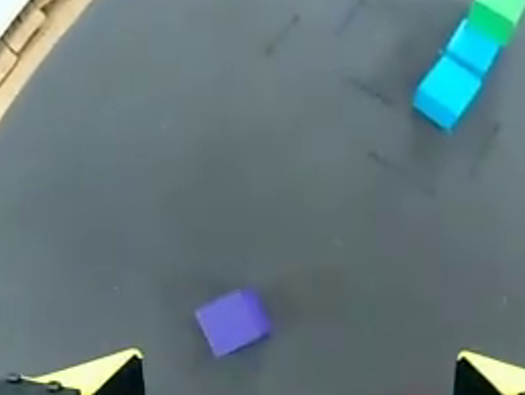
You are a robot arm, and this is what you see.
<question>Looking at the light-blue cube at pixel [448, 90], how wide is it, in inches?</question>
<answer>about 1.3 inches</answer>
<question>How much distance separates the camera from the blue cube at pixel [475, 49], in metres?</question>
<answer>about 0.246 metres</answer>
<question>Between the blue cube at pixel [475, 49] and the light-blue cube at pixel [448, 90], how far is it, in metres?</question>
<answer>about 0.037 metres</answer>
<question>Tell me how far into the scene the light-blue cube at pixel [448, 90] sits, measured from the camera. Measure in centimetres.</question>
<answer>about 24.3 centimetres</answer>
